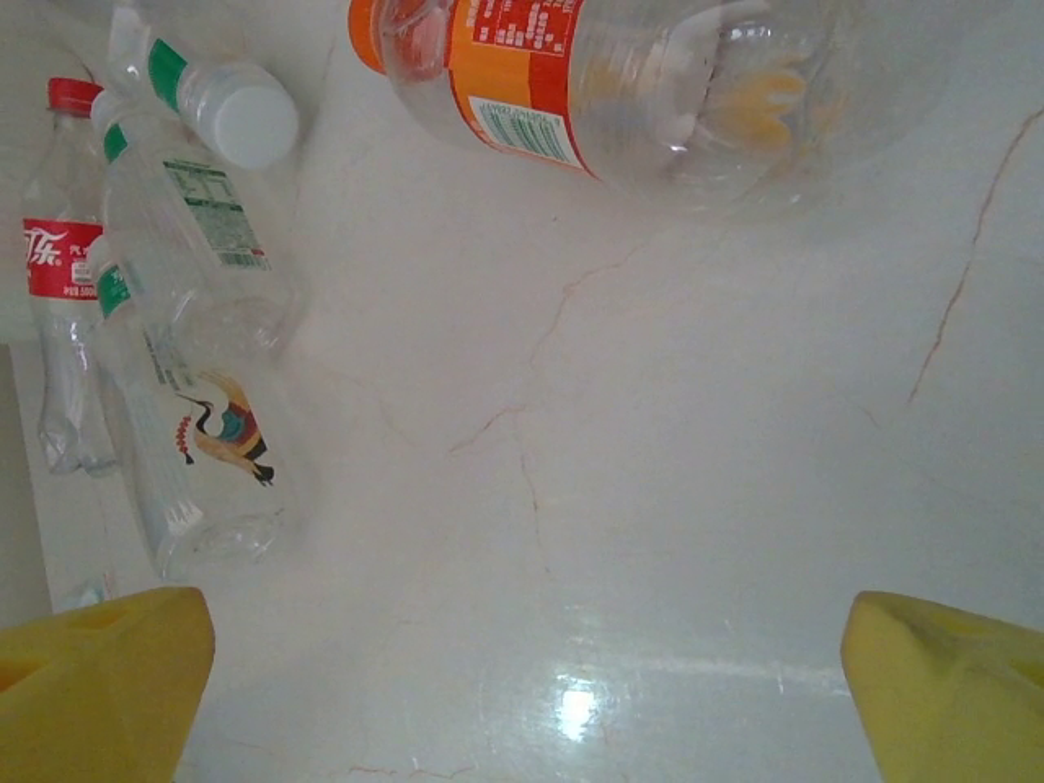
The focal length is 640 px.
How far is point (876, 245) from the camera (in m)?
0.152
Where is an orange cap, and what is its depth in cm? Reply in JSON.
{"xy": [367, 49], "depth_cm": 20.4}
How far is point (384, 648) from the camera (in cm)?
29.3
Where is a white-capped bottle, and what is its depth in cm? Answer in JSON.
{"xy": [204, 281], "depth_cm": 26.6}
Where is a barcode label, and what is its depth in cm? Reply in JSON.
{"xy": [519, 129], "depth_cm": 15.6}
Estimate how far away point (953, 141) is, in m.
0.140
